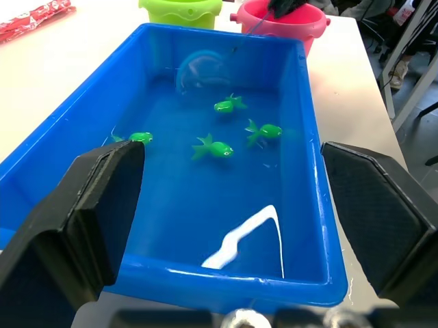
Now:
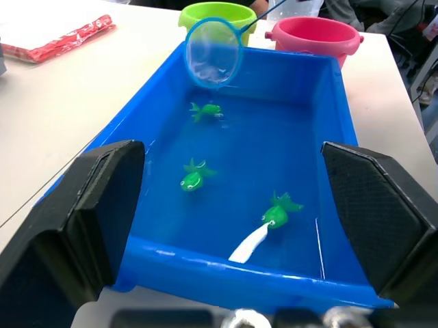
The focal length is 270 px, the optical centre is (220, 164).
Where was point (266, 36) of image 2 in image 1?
[231, 18]
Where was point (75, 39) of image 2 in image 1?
[28, 23]
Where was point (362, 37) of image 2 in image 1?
[329, 20]
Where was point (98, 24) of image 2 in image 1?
[55, 6]
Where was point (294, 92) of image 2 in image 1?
[260, 77]
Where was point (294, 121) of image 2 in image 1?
[261, 107]
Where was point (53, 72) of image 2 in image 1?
[2, 59]
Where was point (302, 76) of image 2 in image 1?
[268, 60]
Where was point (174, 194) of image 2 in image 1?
hidden
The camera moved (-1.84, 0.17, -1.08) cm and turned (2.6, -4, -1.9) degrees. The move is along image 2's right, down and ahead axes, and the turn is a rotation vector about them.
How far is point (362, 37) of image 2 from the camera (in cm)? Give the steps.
In image 1: (329, 20)
Lens distortion: small
With the camera's turn undone = (329, 20) rotated by (-2.6, 4, 1.9) degrees = (353, 35)
Shift in x = 353 - 362 = -9 px, too small to triangulate
Estimated depth ≈ 36.4 cm
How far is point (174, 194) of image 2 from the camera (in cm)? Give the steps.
In image 1: hidden, so can't triangulate
Estimated depth ≈ 24.1 cm
